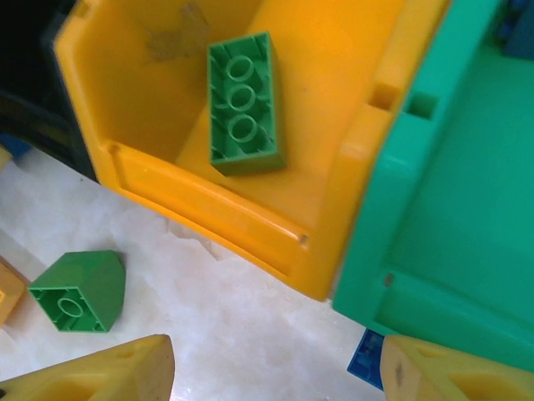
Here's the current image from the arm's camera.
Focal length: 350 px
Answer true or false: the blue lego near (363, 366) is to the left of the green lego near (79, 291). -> false
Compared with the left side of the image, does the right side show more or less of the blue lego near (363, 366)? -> more
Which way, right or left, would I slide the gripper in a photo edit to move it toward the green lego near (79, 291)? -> left
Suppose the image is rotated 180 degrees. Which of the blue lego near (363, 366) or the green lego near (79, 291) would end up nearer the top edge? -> the blue lego
